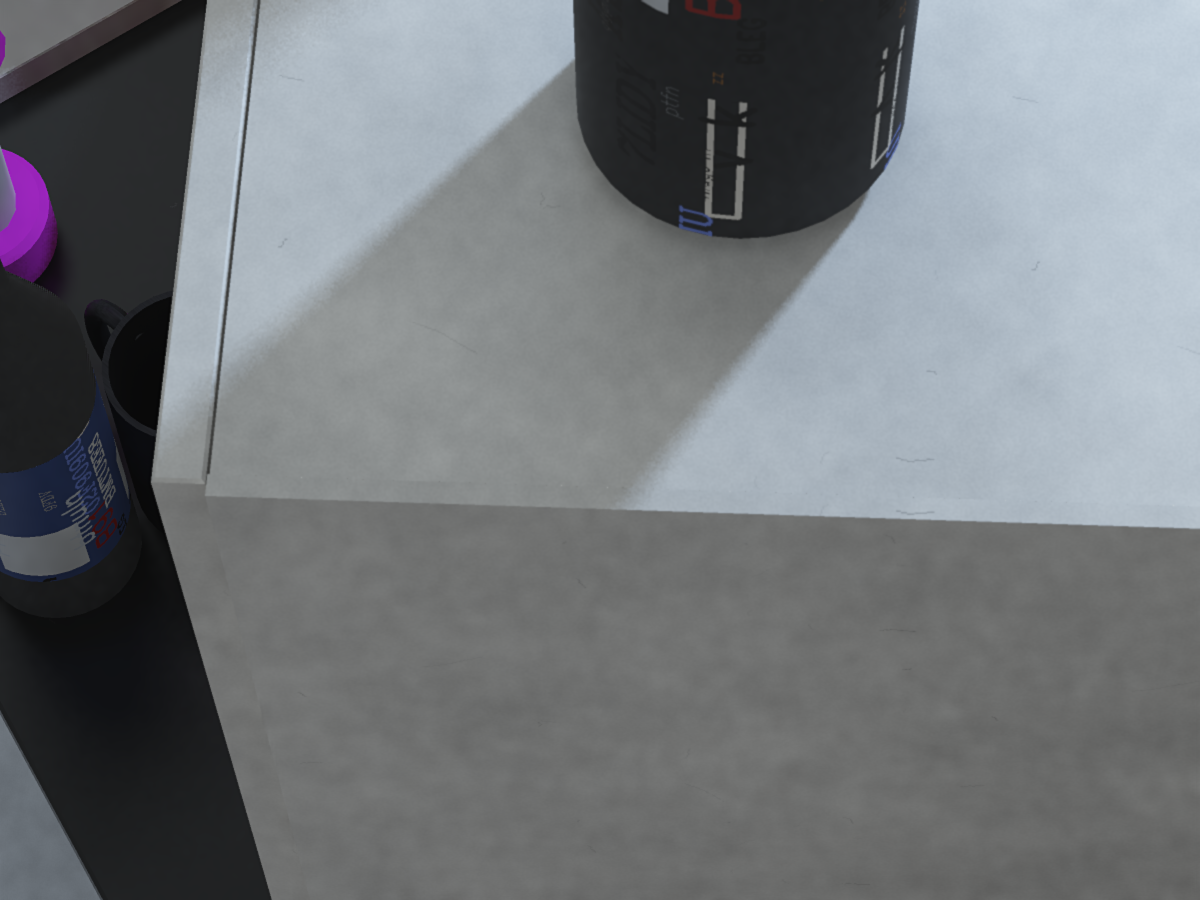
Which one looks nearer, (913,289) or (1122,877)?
(913,289)

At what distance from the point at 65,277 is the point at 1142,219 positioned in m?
0.87

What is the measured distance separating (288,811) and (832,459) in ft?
0.90

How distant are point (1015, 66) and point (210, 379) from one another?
23.5 centimetres

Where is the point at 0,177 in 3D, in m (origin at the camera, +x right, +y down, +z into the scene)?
(-0.287, -0.130, 1.611)

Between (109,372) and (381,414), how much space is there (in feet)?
2.19

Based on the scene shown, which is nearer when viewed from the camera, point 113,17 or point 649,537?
point 649,537

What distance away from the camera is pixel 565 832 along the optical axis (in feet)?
3.49

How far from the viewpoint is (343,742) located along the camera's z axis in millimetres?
1005

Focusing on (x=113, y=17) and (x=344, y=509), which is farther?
(x=113, y=17)

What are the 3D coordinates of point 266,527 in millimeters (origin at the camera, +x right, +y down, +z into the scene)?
(-87, 20, 876)

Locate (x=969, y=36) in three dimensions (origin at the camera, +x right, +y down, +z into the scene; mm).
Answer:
(101, -113, 924)

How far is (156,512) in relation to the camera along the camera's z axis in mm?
1582

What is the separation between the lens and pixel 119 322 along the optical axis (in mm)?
1527

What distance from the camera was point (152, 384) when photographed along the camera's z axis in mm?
1587

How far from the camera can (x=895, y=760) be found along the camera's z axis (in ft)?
3.28

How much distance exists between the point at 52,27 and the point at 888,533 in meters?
0.95

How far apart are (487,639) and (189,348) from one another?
121 mm

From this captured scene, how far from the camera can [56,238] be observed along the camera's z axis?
5.480 ft

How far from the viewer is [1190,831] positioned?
3.410ft

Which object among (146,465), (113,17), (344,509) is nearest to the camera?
(344,509)

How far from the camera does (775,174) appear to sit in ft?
2.82

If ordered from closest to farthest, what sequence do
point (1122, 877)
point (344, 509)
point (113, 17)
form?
1. point (344, 509)
2. point (1122, 877)
3. point (113, 17)
